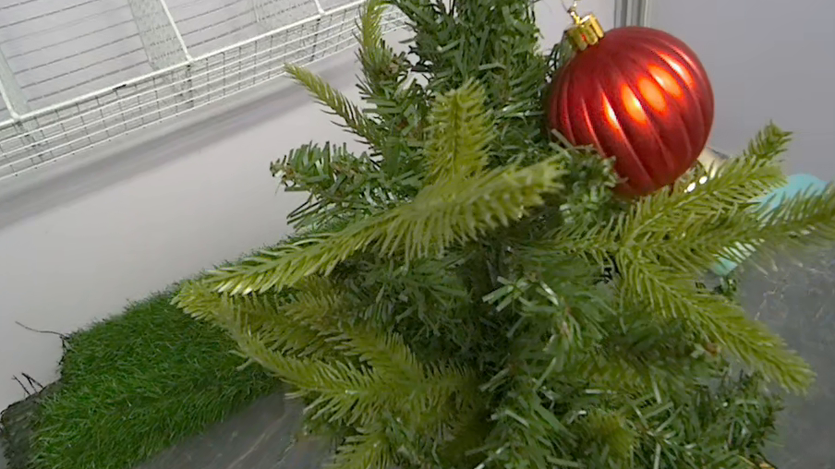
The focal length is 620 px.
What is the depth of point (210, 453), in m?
0.548
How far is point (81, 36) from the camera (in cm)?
54.3
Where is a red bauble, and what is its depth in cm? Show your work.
Position in the image: (633, 103)
Opposite edges: (571, 41), (695, 160)
Size in the image = sqrt((695 - 571)**2 + (160 - 41)**2) = 172 px
Physical size ~ 5.7 cm
Distance from the camera = focal length * physical size / size in the image = 620 * 5.7 / 172 = 20.5 cm
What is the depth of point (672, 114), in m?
0.206
